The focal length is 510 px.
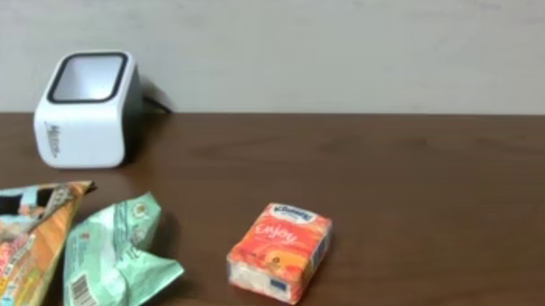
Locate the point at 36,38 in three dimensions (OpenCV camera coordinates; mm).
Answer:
(-279, -135, 606)

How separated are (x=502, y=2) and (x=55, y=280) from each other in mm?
503

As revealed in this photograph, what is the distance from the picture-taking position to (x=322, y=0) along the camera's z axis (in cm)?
55.5

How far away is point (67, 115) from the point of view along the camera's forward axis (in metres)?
0.482

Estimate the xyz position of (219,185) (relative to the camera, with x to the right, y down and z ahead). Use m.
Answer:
(-0.049, 0.031, 0.470)

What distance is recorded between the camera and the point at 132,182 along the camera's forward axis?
482 millimetres

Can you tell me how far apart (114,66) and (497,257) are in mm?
409

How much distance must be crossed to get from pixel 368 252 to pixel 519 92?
0.328 meters

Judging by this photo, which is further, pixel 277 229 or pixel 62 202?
pixel 62 202

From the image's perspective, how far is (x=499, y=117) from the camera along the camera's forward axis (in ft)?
1.917

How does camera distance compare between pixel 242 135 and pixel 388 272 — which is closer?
pixel 388 272

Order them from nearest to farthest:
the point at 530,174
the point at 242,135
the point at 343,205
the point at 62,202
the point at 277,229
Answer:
1. the point at 277,229
2. the point at 62,202
3. the point at 343,205
4. the point at 530,174
5. the point at 242,135

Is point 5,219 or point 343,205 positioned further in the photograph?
point 343,205

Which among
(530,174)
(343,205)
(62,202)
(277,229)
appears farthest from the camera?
(530,174)

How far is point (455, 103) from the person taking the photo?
1.948 feet

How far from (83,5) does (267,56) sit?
8.51 inches

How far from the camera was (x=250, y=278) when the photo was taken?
1.081ft

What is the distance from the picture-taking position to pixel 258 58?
59.1cm

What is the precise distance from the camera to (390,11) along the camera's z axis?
55.3 cm

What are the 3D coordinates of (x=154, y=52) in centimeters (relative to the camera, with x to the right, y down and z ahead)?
(-13.8, -11.7, 60.0)

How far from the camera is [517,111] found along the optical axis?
59.1cm

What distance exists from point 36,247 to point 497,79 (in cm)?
50.2

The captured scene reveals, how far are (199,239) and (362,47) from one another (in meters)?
0.302
